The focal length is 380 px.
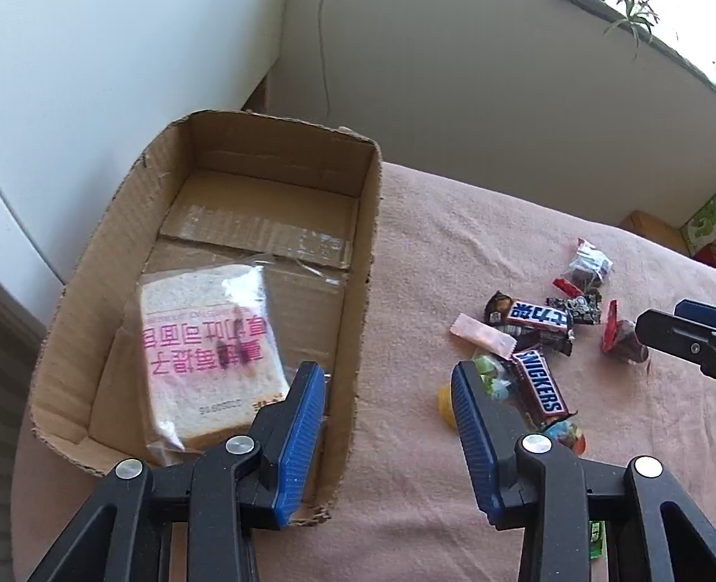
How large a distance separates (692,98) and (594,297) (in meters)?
0.70

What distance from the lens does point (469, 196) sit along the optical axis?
0.35 meters

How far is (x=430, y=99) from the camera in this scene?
682 millimetres

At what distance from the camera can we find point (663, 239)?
32.55 inches

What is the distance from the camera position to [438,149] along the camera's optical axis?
2.577ft

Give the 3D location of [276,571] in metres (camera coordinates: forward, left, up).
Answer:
(0.177, 0.051, -0.165)

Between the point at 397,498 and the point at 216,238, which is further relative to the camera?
the point at 216,238

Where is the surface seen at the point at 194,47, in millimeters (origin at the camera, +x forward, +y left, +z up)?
(335, 189, 267)

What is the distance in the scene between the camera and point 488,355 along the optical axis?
0.26m

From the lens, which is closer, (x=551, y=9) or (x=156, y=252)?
(x=156, y=252)

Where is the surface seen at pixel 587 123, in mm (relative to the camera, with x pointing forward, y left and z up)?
(657, -488, 357)

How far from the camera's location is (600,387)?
0.899ft

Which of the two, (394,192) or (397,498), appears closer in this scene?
(397,498)

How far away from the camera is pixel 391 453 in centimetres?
22.6

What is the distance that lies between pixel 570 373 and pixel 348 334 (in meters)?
0.19

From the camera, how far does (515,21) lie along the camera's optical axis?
50.9 cm

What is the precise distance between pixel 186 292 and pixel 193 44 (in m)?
0.31

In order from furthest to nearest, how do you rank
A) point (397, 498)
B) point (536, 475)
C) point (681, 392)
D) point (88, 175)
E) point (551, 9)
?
point (551, 9) > point (681, 392) > point (88, 175) > point (397, 498) > point (536, 475)

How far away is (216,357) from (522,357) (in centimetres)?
20.6

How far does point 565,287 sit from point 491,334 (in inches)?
3.97

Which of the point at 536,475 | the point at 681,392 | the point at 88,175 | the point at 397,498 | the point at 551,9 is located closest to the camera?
the point at 536,475

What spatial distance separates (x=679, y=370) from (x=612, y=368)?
0.361ft

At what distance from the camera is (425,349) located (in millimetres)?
269
